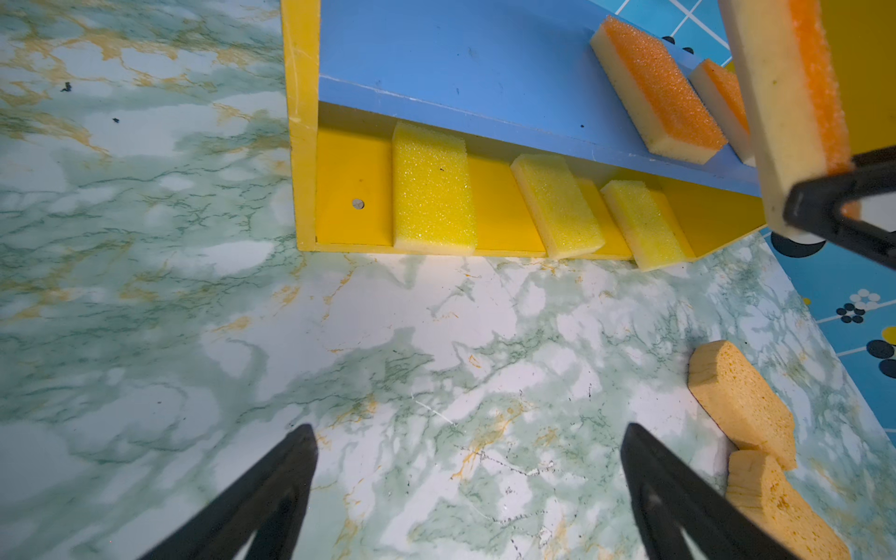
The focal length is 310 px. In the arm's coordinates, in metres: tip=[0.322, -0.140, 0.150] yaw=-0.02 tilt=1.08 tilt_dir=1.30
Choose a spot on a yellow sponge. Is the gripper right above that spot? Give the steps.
Yellow sponge: at (434, 214)
Where the gripper would land: (374, 455)
Offset right in the image: about 0.019 m
Offset up in the image: about 0.164 m
Image right, in the arm's axes = (cos(yaw), sin(yaw)) = (cos(-0.02), sin(-0.02)) = (1.000, -0.020)
Image up, in the arm's axes = (-sin(yaw), cos(yaw)) = (0.020, 1.000)
Move = offset right * image right + offset up * image up = 0.019 * (1.000, -0.020) + 0.164 * (0.020, 1.000) = (0.022, 0.164) m
New position = tip + move = (0.322, -0.140) + (0.022, 0.164) = (0.344, 0.024) m
Length of the move = sqrt(0.022^2 + 0.164^2) = 0.165 m
Lined up (within 0.02 m)? 0.165 >= 0.02, so no
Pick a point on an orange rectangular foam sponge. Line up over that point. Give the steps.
Orange rectangular foam sponge: at (717, 86)
Where the gripper would land: (374, 455)
Offset right in the image: about 0.269 m
Offset up in the image: about 0.304 m
Image right, in the arm's axes = (cos(yaw), sin(yaw)) = (cos(-0.02), sin(-0.02)) = (1.000, -0.020)
Image up, in the arm's axes = (-sin(yaw), cos(yaw)) = (0.020, 1.000)
Move = offset right * image right + offset up * image up = 0.269 * (1.000, -0.020) + 0.304 * (0.020, 1.000) = (0.275, 0.299) m
New position = tip + move = (0.322, -0.140) + (0.275, 0.299) = (0.597, 0.159) m
Length of the move = sqrt(0.275^2 + 0.299^2) = 0.406 m
Lined up before the move (within 0.02 m)? 0.406 >= 0.02, so no
